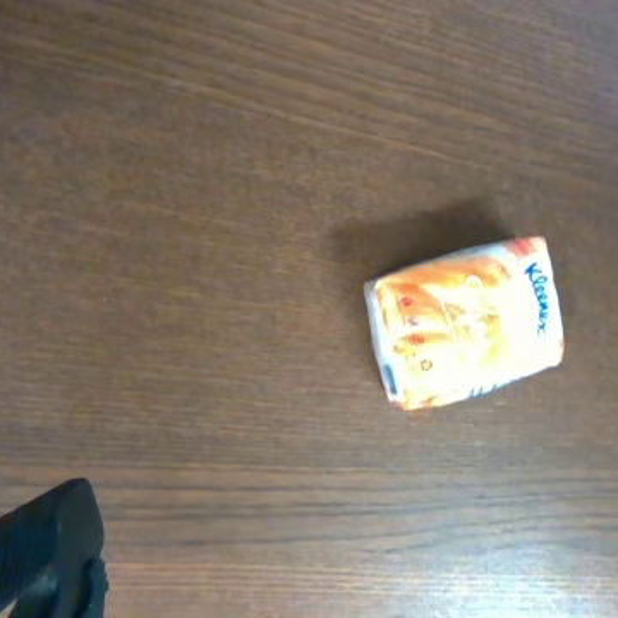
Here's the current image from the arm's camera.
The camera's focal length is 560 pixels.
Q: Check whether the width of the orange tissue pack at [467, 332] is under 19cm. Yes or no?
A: yes
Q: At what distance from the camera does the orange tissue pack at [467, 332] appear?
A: 8.5in
